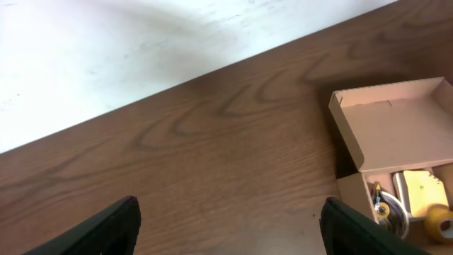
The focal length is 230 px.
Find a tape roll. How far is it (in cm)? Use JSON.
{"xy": [439, 216], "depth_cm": 39.7}
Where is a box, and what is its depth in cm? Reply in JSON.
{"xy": [393, 117], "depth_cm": 41.1}
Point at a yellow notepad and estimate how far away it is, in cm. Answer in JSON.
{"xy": [427, 194], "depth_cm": 41.6}
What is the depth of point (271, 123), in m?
0.50
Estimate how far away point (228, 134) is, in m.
0.49
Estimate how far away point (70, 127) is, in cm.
52.2
